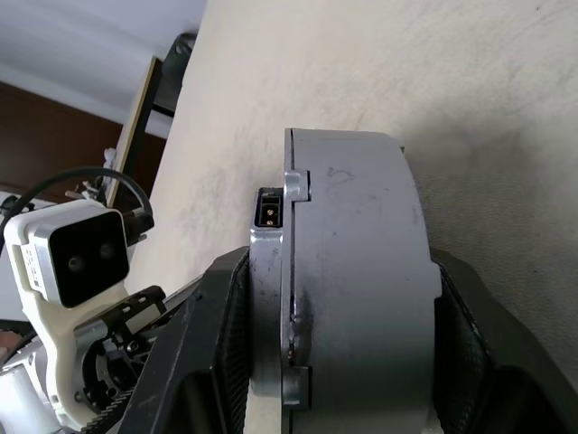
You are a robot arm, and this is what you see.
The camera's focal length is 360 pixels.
What depth does the camera see the spot at (261, 350) at? No need to be exact.
~7 centimeters
Depth-wise, the spot at (28, 408) or the spot at (350, 100): which comes first?
the spot at (350, 100)
Taking 5 centimeters as the threshold, is the spot at (364, 298) beyond it from the camera?
yes
whats closer to the camera the spot at (549, 78) or the spot at (302, 268)
the spot at (302, 268)
What distance is the spot at (202, 323) from the camera at? No need to be exact.
~6 centimeters
